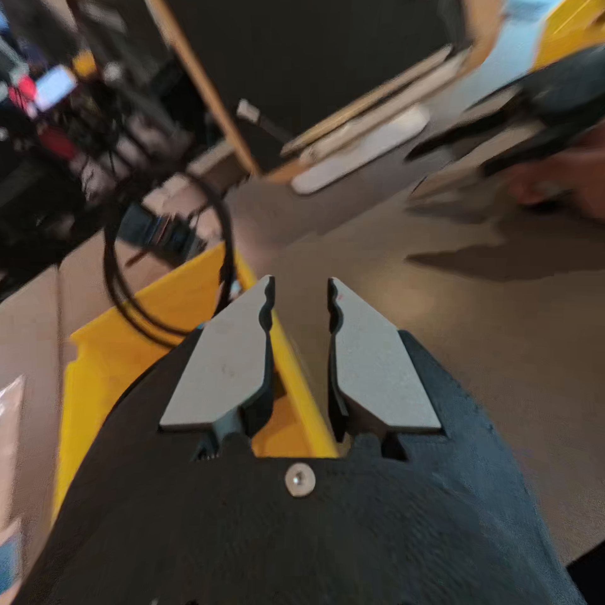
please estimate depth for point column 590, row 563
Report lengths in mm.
That's 170 mm.
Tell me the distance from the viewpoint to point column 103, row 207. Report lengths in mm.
About 2224 mm from the camera.
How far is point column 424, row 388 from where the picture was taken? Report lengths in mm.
Approximately 72 mm.
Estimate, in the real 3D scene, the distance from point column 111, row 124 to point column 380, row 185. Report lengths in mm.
Best guess: 3096 mm.
